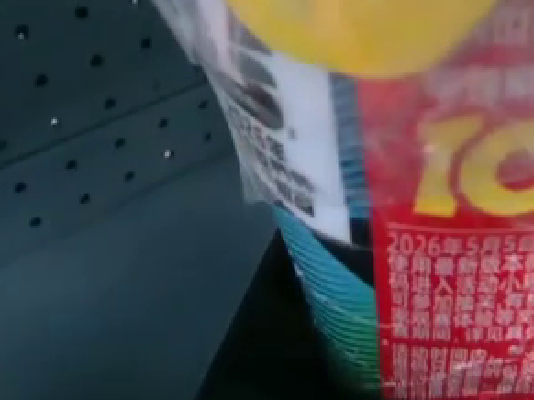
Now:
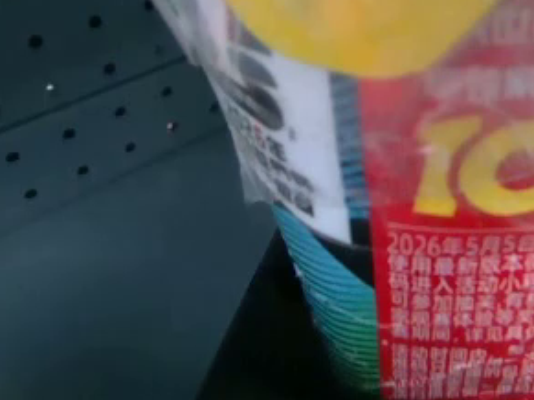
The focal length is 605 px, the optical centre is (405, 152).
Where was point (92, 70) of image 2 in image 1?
[94, 105]
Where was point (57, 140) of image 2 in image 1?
[61, 170]
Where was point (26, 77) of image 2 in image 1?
[32, 113]
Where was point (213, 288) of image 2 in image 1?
[208, 308]
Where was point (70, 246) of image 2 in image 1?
[73, 271]
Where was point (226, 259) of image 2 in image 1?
[220, 280]
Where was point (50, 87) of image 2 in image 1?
[54, 121]
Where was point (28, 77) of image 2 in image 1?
[34, 113]
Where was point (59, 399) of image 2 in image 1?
out of view
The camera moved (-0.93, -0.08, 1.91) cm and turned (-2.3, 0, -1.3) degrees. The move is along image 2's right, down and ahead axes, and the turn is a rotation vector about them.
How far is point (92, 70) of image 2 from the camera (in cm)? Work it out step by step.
Same point in image 1: (94, 105)
Lens distortion: small
Corrected for the turn = (94, 105) rotated by (2.3, 0, 1.3) degrees = (94, 73)
Disparity in y = 73 − 70 = 3 px, too small to triangulate
Depth by eye ≈ 26.9 cm
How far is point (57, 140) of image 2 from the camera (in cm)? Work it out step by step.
Same point in image 1: (61, 170)
Lens distortion: small
Corrected for the turn = (61, 170) rotated by (2.3, 0, 1.3) degrees = (61, 138)
Disparity in x = 61 − 57 = 4 px, too small to triangulate
Depth by eye ≈ 27.4 cm
